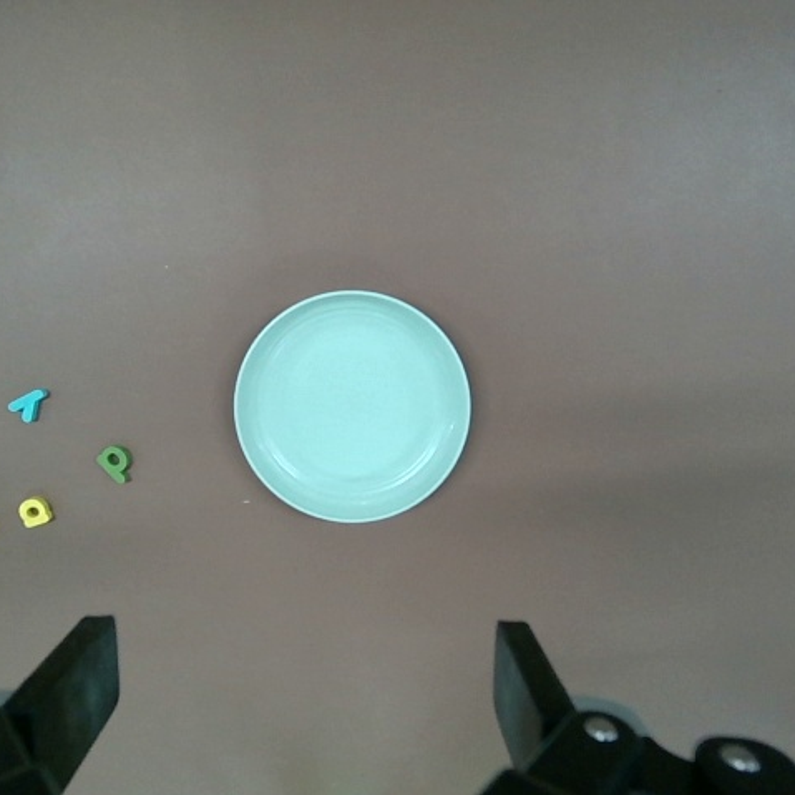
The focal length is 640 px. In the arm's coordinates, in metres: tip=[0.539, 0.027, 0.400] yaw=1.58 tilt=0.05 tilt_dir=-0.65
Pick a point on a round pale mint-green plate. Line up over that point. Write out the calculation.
Round pale mint-green plate: at (352, 402)
Going straight down, the gripper lands at: (352, 396)
Error right in the image ≈ 0.000 m
Error up in the image ≈ -0.005 m
Image right, in the arm's axes = (cos(yaw), sin(yaw)) = (cos(1.58), sin(1.58)) = (-0.009, 1.000)
Image up, in the arm's axes = (-sin(yaw), cos(yaw)) = (-1.000, -0.009)
Move = error right × image right + error up × image up = 0.000 × (-0.009, 1.000) + (-0.005) × (-1.000, -0.009) = (0.005, 0.000) m
Goal = tip + move = (0.539, 0.027) + (0.005, 0.000) = (0.544, 0.027) m
Length of the move = √(0.005² + 0.000²) = 0.005 m
Lined up already (within 0.02 m)? 0.005 < 0.02, so yes
